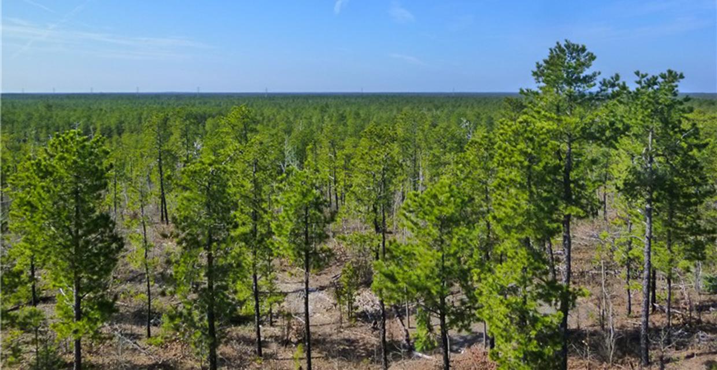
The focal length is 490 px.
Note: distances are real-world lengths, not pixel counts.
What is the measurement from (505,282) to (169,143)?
36.1m

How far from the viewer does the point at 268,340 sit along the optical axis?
2566cm

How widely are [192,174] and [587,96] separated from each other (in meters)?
13.9

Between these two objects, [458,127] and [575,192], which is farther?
[458,127]

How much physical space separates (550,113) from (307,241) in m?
10.2

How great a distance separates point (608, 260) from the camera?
3494 centimetres

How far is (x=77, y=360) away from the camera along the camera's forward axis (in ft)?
57.0

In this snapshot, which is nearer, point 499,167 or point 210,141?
point 499,167

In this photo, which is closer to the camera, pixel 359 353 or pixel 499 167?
pixel 499 167

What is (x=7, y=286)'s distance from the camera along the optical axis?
55.2 feet

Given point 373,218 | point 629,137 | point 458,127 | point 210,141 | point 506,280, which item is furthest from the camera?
point 458,127

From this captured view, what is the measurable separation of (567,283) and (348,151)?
25332 mm

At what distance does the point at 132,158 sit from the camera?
44625mm

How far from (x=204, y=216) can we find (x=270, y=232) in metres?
6.12

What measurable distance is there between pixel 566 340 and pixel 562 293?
101 inches

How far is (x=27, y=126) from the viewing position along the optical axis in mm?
69562

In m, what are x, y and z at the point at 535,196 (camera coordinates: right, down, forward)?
(5.84, 0.37, 16.08)

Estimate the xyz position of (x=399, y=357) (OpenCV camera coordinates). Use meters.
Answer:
(2.06, 8.61, 24.27)

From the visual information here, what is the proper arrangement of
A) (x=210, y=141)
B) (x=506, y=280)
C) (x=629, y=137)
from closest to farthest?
(x=506, y=280), (x=629, y=137), (x=210, y=141)

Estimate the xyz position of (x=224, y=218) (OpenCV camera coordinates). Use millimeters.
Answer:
(-4788, 1184, 17328)

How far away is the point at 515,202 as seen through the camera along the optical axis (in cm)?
1612

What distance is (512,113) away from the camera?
3250 centimetres

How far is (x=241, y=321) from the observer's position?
28.4 metres
